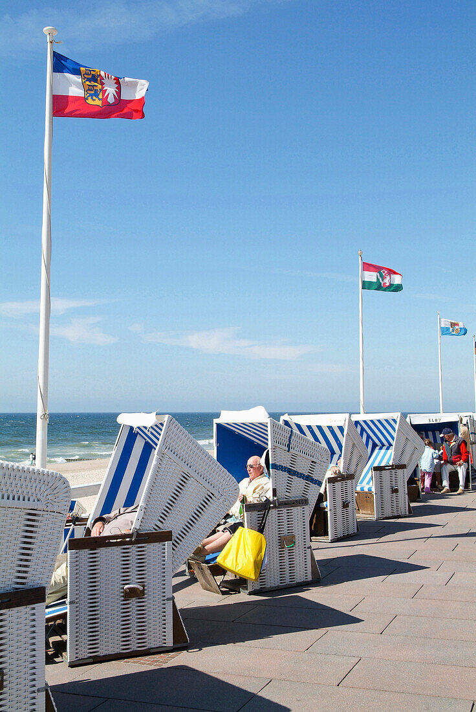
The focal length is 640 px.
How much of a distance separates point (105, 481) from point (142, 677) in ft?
8.24

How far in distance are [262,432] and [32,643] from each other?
254 inches

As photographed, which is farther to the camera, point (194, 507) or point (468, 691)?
point (194, 507)

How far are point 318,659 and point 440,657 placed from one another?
2.72 ft

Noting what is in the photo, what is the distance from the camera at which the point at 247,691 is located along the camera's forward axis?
389cm

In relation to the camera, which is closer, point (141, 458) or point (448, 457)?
point (141, 458)

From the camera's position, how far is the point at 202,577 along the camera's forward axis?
6484 millimetres

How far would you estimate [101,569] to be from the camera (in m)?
4.51

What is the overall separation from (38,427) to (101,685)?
4.07m

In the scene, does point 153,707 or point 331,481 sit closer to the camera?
point 153,707

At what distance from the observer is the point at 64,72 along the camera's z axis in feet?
28.8

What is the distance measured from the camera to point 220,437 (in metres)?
9.79

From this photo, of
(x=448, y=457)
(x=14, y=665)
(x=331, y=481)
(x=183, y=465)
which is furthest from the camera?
(x=448, y=457)

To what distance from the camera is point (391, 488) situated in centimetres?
1090

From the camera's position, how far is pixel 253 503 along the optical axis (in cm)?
638

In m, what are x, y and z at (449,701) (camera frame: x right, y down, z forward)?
(1.20, 1.96, 3.65)

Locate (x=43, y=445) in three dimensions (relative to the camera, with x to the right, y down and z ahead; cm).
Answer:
(-229, 105, 757)

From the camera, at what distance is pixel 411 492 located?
13266mm

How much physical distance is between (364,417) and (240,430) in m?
3.61

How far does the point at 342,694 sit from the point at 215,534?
347 centimetres

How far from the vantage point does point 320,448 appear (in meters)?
7.14

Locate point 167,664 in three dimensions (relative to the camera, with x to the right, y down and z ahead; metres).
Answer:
(-0.48, 2.10, 4.39)

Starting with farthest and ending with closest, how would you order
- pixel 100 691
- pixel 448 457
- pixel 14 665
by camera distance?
pixel 448 457 → pixel 100 691 → pixel 14 665
